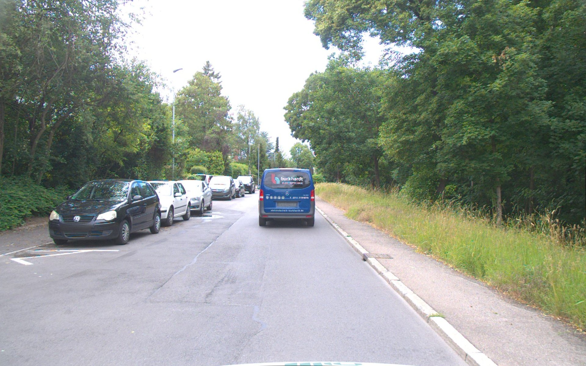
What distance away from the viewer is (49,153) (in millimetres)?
15376

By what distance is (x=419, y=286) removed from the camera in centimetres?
688

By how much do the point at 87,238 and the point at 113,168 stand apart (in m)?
13.9

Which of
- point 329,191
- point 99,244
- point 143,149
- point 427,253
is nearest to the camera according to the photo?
point 427,253

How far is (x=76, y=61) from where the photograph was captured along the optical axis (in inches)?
627

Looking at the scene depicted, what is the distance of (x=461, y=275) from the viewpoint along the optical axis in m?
7.83

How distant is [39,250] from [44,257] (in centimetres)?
110

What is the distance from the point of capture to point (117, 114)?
19.7m

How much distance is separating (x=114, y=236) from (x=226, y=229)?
4461 millimetres

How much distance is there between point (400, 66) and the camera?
20605mm

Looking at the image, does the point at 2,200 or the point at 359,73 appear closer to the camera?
the point at 2,200

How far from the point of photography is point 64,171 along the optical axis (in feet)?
57.9

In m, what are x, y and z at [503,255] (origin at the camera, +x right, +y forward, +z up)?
(3.13, 7.51, -1.10)

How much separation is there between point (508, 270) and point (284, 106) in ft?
239

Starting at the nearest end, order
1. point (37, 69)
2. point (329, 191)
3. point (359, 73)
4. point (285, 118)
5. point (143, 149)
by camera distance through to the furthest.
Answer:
point (37, 69)
point (143, 149)
point (359, 73)
point (329, 191)
point (285, 118)

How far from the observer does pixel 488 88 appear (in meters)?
15.3

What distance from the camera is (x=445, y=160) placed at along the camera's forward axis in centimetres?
1725

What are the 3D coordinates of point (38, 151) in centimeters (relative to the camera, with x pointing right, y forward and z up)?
(-815, 1550, 86)

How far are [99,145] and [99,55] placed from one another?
14.2ft

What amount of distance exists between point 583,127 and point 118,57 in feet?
53.0

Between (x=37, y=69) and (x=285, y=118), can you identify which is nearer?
(x=37, y=69)

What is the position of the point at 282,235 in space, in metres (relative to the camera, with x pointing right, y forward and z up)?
(-0.41, 13.43, -1.44)

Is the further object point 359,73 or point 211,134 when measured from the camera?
point 211,134
